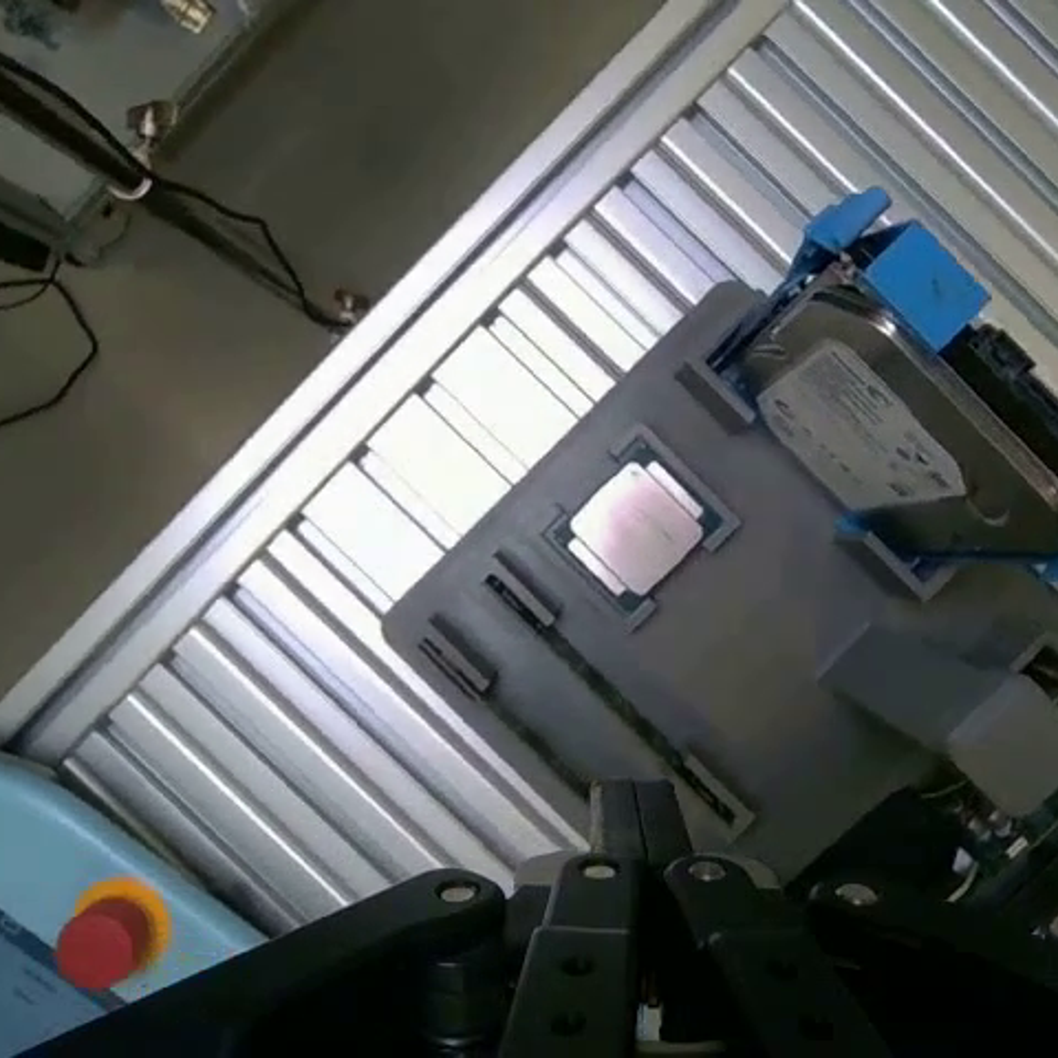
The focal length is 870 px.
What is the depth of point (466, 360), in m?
0.363
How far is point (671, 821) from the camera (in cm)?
13.3
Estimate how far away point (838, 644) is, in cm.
35.4
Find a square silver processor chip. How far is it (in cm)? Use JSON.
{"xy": [640, 523], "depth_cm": 34.1}
